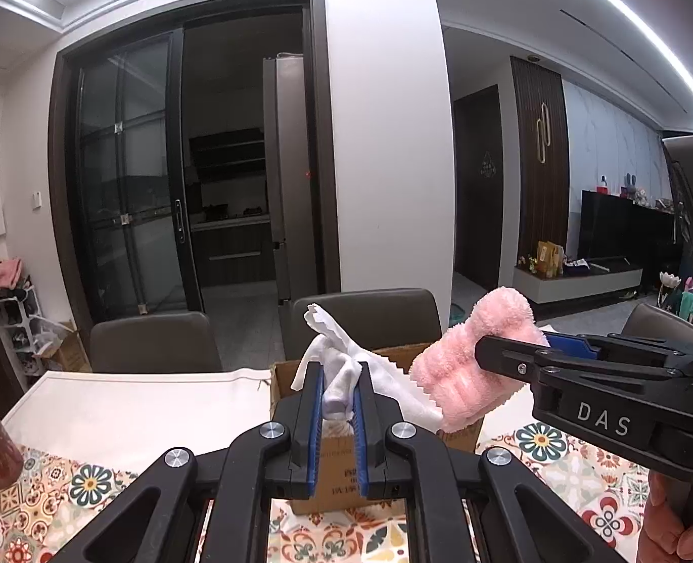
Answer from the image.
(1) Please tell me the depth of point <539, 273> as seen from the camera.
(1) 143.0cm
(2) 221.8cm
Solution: (2)
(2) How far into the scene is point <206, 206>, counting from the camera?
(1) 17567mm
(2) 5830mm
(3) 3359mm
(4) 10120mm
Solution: (3)
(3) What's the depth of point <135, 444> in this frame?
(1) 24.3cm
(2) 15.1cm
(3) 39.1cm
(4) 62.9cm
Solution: (3)
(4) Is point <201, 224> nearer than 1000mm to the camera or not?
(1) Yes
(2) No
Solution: (2)
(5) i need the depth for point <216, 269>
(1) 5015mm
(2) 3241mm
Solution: (2)
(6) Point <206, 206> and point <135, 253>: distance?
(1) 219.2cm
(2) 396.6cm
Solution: (1)
